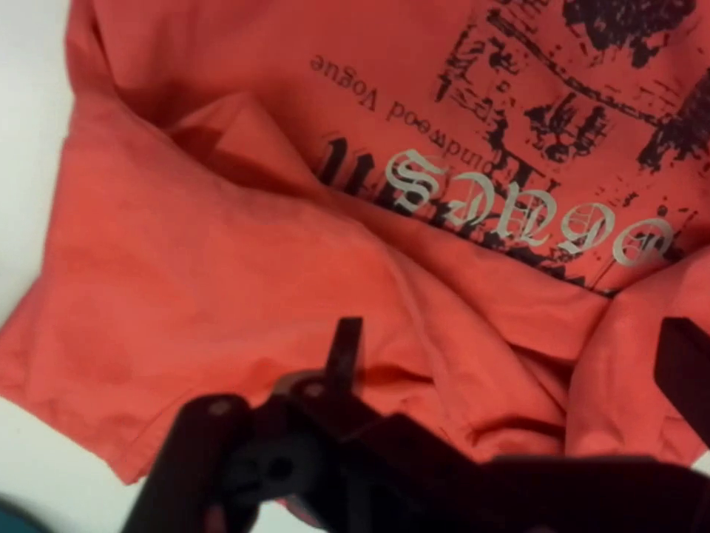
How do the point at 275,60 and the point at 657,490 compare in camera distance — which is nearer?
the point at 657,490

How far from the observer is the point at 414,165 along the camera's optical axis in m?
0.212

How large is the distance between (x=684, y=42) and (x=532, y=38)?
0.055 m

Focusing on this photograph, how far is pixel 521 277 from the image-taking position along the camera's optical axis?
22.8cm

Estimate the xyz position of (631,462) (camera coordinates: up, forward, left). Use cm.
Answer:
(-3.5, 9.2, -4.9)

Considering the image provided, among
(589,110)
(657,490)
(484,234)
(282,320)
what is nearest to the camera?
(657,490)

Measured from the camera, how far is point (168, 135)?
214 mm

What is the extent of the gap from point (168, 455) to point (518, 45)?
0.575 feet

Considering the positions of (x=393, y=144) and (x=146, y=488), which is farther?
(x=393, y=144)

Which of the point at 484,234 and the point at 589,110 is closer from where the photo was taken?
the point at 589,110

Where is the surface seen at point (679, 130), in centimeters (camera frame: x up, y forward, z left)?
(5.2, 19.7, -12.3)

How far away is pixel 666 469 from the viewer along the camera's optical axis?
0.294 ft

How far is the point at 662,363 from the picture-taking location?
15.0 centimetres

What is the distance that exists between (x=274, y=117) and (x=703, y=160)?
0.167 meters

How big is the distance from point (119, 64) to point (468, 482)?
19.4 cm

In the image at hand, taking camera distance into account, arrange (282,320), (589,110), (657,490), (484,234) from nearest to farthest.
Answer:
(657,490) → (589,110) → (484,234) → (282,320)

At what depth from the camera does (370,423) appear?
0.319 ft

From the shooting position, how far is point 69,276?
230mm

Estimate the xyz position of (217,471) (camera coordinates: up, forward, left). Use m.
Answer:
(-0.034, 0.093, 0.023)

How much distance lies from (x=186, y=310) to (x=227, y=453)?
157 millimetres

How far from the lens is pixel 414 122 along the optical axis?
20.6cm

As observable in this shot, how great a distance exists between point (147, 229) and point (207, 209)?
0.028m

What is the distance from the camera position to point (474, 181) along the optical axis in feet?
0.699
